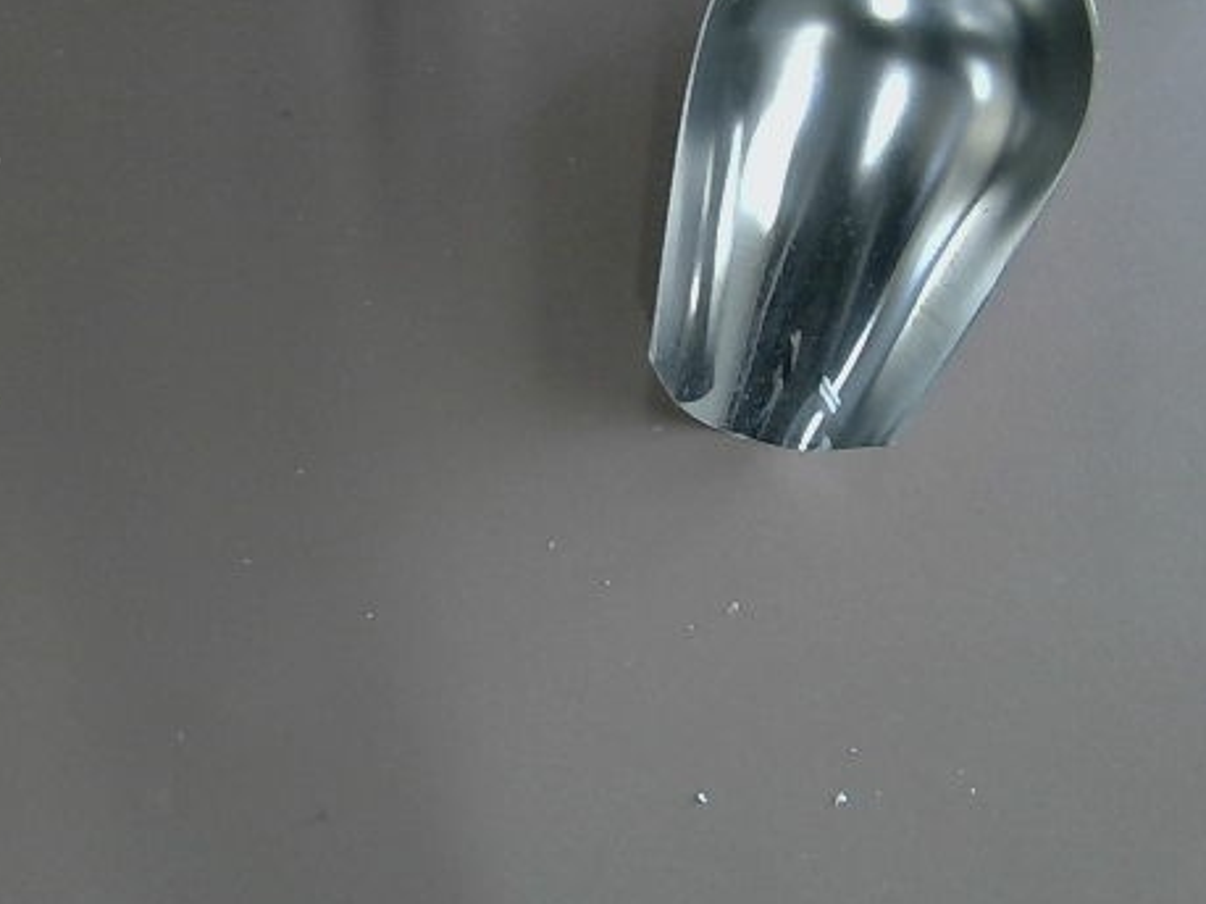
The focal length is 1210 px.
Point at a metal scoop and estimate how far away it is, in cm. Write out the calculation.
Position in the image: (865, 153)
Edge pixels: (697, 49), (1077, 144)
Span in the image = √((1077 - 697)² + (144 - 49)²) = 392 px
Real span ≈ 9.7 cm
Distance = focal length × real span / span in the image = 1210 × 9.7 / 392 = 29.9 cm
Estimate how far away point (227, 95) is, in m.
0.326
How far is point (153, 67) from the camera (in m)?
0.325
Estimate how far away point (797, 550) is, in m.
0.341
